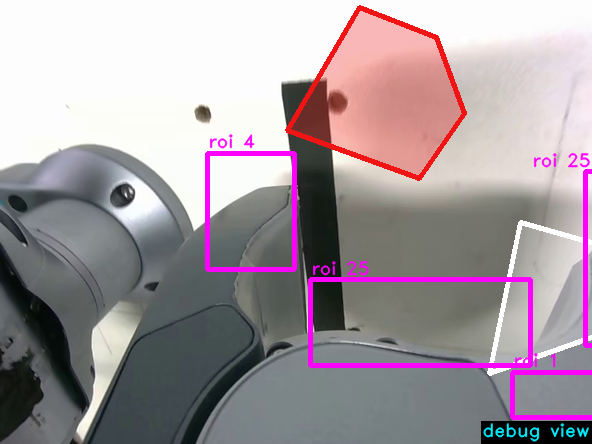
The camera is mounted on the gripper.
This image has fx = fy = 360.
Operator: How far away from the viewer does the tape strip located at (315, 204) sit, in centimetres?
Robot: The camera is 18 cm from the tape strip located at (315, 204).
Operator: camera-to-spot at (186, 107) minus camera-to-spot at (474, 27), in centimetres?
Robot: Roughly 4 cm.
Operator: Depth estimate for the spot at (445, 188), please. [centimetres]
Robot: That's 16 cm.
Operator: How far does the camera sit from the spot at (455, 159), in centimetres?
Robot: The camera is 15 cm from the spot at (455, 159).
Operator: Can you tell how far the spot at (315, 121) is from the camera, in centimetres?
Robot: It's roughly 16 cm from the lens.
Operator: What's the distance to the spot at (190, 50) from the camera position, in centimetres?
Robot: Approximately 16 cm.
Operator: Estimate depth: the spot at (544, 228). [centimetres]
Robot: Estimated at 16 cm.
